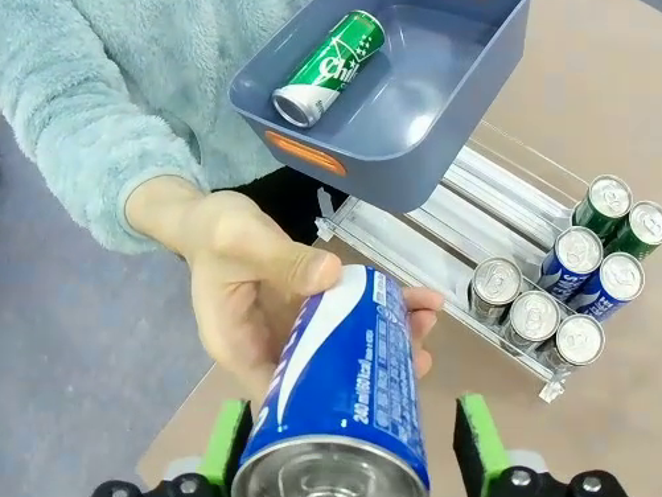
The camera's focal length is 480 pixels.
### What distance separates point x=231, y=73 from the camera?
53.0 centimeters

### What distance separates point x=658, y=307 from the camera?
52.4 centimeters

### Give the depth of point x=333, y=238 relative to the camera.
65.6 centimeters

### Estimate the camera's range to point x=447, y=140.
37.6 centimeters

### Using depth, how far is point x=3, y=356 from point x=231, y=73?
195.9 centimeters

